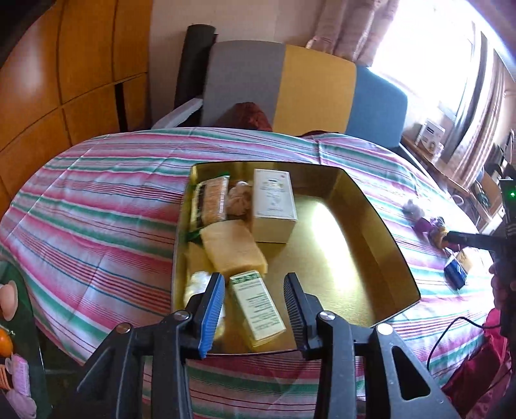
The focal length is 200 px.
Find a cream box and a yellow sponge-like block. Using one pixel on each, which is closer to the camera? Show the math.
Cream box: at (273, 199), depth ~ 24.8 cm
Yellow sponge-like block: at (234, 250), depth ~ 21.5 cm
Comparison: 21.5 < 24.8
Closer: yellow sponge-like block
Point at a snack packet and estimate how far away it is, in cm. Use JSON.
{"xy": [213, 201], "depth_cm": 26.7}
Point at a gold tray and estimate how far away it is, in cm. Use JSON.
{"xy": [381, 225], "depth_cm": 25.1}
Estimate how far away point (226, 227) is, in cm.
23.5
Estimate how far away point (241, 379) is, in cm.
15.1
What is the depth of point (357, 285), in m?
0.237
